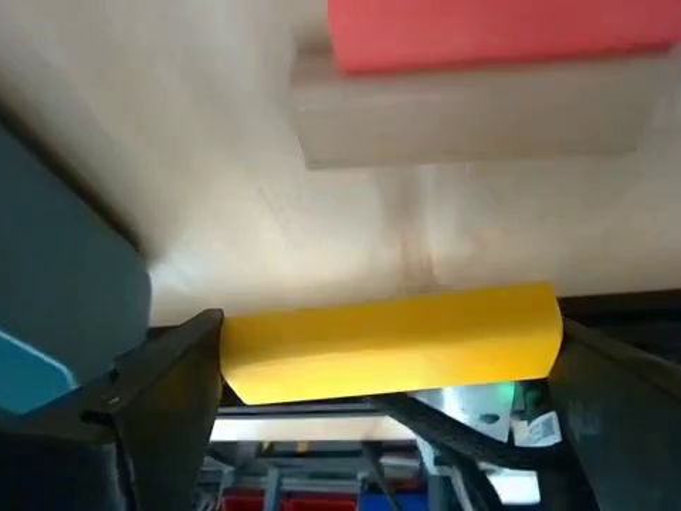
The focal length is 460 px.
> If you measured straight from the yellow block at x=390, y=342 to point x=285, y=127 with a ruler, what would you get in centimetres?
About 6.4 centimetres
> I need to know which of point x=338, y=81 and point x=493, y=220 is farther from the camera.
Point x=493, y=220
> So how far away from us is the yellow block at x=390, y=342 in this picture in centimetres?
About 9.9 centimetres
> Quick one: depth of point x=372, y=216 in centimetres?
About 14.9 centimetres
